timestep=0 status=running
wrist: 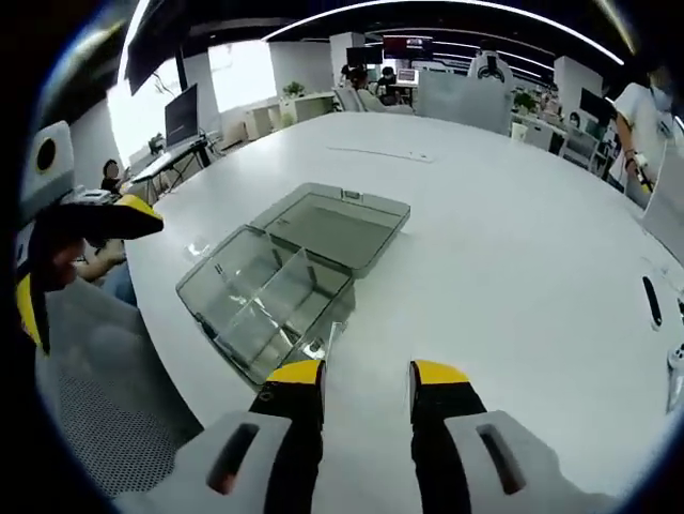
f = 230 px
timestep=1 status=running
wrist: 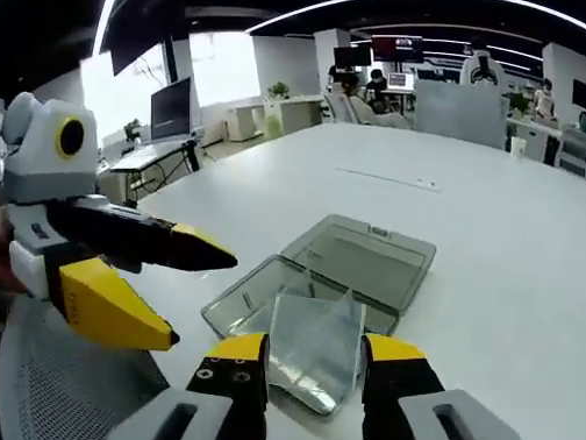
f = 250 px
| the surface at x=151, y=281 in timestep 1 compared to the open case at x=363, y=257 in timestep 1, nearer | The open case at x=363, y=257 in timestep 1. |
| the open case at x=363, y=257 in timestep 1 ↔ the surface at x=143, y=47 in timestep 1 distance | 40.6 inches. |
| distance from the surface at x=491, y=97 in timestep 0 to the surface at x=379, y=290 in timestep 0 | 47.4 inches. |
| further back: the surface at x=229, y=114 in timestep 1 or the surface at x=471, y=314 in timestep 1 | The surface at x=229, y=114 in timestep 1. |
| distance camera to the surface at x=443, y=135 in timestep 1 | 39.0 inches. |
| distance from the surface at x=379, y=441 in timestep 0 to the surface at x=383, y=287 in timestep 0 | 5.8 inches. |
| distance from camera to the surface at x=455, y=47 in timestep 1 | 140.3 inches. |
